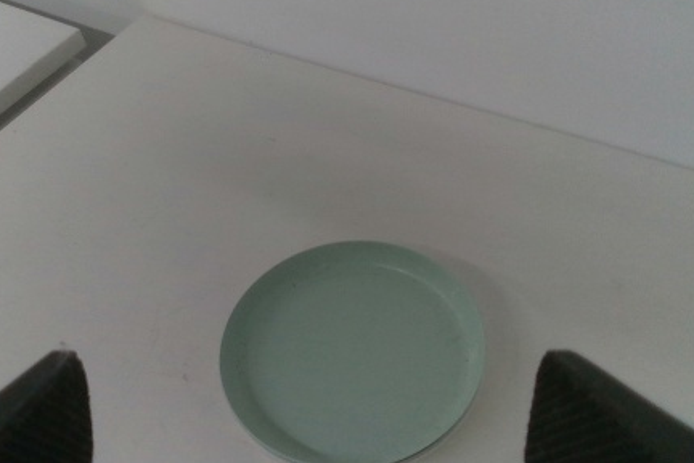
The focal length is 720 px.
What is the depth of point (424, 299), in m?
0.541
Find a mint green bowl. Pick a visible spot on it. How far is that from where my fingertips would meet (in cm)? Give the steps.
Where the fingertips would meet: pixel (305, 413), depth ≈ 11.9 cm
Mint green bowl: pixel (355, 344), depth ≈ 52.4 cm
Forward = object depth − fingertip depth = 52.4 − 11.9 = 40.5 cm
Right of the fingertips ≈ 6.1 cm
Down from the fingertips ≈ 6.0 cm
Straight-line distance = √(forward² + right² + down²) = √(40.5² + 6.1² + 6.0²) = 41.4 cm
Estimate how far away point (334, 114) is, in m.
0.709
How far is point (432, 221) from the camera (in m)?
0.598
